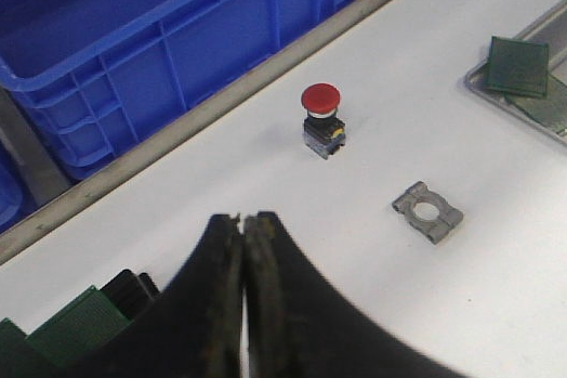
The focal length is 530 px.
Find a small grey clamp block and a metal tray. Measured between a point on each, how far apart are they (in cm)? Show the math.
Small grey clamp block: pixel (436, 227), depth ≈ 47.7 cm
Metal tray: pixel (561, 27), depth ≈ 62.4 cm
Offset across the image ≈ 28.6 cm
Depth offset = 62.4 - 47.7 = 14.7 cm
Distance = sqrt(offset across the image^2 + depth offset^2) = sqrt(28.6^2 + 14.7^2) = 32.2 cm
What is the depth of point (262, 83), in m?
0.64
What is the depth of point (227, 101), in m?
0.62
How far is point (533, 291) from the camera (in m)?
0.44
